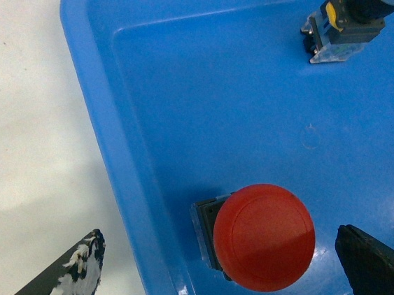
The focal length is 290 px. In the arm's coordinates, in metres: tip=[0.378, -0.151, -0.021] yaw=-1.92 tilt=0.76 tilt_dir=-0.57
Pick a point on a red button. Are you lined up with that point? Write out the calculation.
Red button: at (264, 236)
Spot straight below the gripper: (223, 241)
Offset right in the picture ≈ 0.014 m
Offset up in the picture ≈ 0.001 m
Picture right, in the arm's axes = (cos(yaw), sin(yaw)) = (cos(-1.92), sin(-1.92)) = (-0.342, -0.940)
Picture up, in the arm's axes = (-sin(yaw), cos(yaw)) = (0.940, -0.342)
Move = offset right * picture right + offset up * picture up = 0.014 * (-0.342, -0.940) + 0.001 * (0.940, -0.342) = (-0.004, -0.014) m
New position = tip + move = (0.378, -0.151) + (-0.004, -0.014) = (0.374, -0.165) m
Length of the move = sqrt((-0.004)^2 + (-0.014)^2) = 0.015 m
Lined up (within 0.02 m)? 0.015 < 0.02, so yes
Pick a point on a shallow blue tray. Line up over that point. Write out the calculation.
Shallow blue tray: at (93, 106)
Spot straight below the gripper: (223, 241)
Offset right in the picture ≈ -0.053 m
Offset up in the picture ≈ 0.067 m
Picture right, in the arm's axes = (cos(yaw), sin(yaw)) = (cos(-1.92), sin(-1.92)) = (-0.342, -0.940)
Picture up, in the arm's axes = (-sin(yaw), cos(yaw)) = (0.940, -0.342)
Move = offset right * picture right + offset up * picture up = -0.053 * (-0.342, -0.940) + 0.067 * (0.940, -0.342) = (0.081, 0.027) m
New position = tip + move = (0.378, -0.151) + (0.081, 0.027) = (0.459, -0.124) m
Length of the move = sqrt(0.081^2 + 0.027^2) = 0.085 m
Lined up before the move (within 0.02 m)? 0.085 >= 0.02, so no
